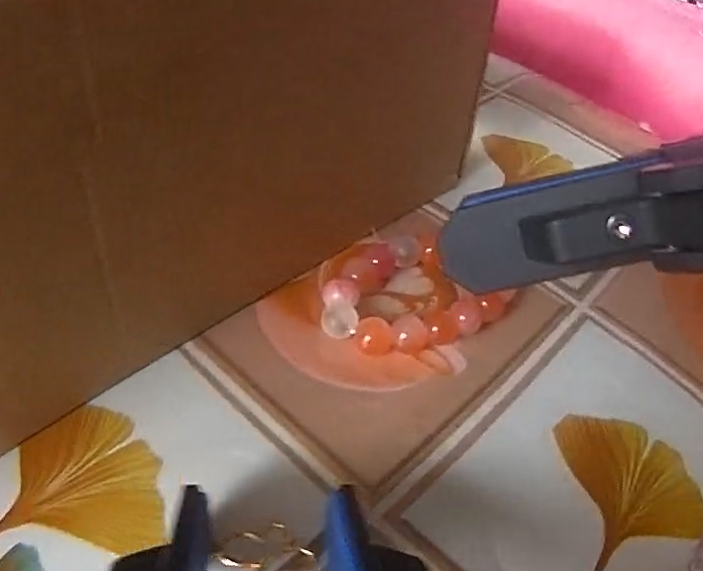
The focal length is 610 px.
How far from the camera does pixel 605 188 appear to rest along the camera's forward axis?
0.349 feet

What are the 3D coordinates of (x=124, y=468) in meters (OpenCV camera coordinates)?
(-0.050, 0.041, 0.125)

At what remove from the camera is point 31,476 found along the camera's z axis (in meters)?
0.120

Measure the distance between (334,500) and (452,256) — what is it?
0.184ft

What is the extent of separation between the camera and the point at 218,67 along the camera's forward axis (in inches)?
4.39

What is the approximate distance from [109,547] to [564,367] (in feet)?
0.416

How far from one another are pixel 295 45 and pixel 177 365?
3.25 inches

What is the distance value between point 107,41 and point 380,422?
10.2 centimetres

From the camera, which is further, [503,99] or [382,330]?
[503,99]

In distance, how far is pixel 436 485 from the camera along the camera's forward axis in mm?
134

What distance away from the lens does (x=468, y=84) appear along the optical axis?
186 mm

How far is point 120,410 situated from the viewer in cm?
13.6

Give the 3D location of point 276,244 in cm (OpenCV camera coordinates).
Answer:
(-1.9, -1.1, 15.9)

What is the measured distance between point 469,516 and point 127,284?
0.092 m

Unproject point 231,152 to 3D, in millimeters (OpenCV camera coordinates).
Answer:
(-25, -29, 128)

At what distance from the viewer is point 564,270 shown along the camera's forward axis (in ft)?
0.384

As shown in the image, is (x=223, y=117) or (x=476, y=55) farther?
(x=476, y=55)

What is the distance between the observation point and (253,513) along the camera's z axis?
0.122m

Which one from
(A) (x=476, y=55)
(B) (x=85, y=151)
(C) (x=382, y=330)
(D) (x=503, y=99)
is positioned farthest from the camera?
(D) (x=503, y=99)

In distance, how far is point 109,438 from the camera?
0.130 metres

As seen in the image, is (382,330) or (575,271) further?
(382,330)

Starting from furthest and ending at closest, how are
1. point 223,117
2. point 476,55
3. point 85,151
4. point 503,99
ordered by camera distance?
point 503,99 > point 476,55 > point 223,117 > point 85,151

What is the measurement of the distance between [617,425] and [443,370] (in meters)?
0.051
